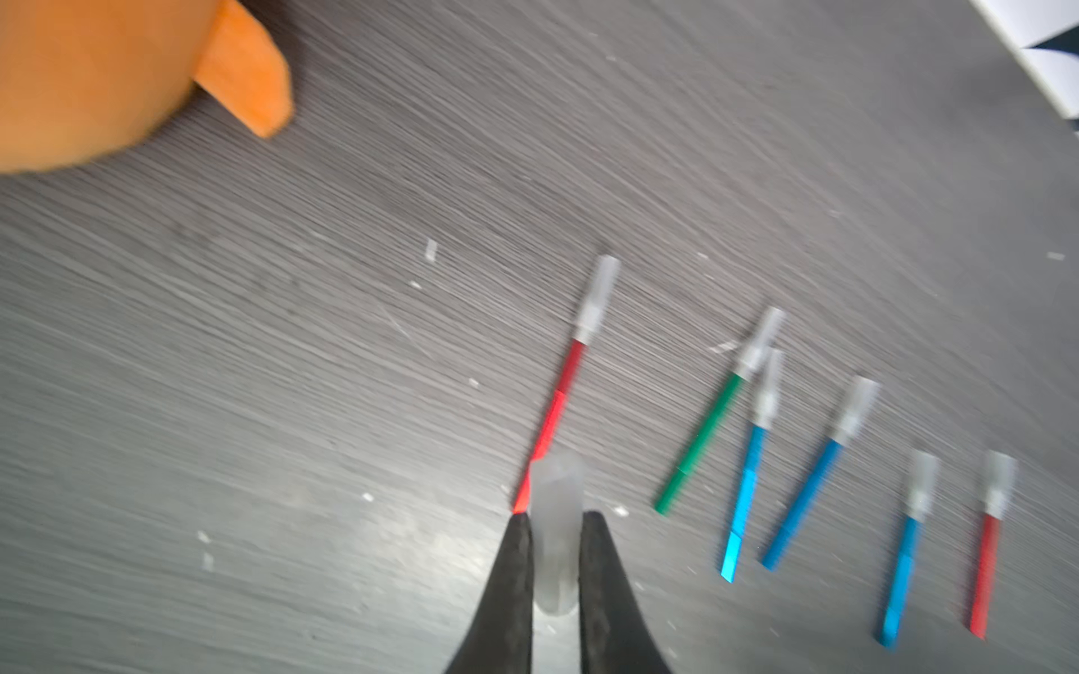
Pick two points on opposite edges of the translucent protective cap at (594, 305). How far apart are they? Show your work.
True size ≈ 4.8 cm
Edges: (580, 342), (613, 256)
Size in pixels = √((613 - 580)² + (342 - 256)²) = 92 px
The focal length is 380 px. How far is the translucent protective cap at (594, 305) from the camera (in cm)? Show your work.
Depth = focal length · true size / size in pixels = 380 · 4.8 / 92 = 19.8 cm
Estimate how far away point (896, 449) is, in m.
0.29
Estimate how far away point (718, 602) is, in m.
0.25
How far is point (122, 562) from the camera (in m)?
0.16
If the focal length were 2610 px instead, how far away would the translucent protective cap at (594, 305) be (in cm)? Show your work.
Depth = focal length · true size / size in pixels = 2610 · 4.8 / 92 = 136.2 cm
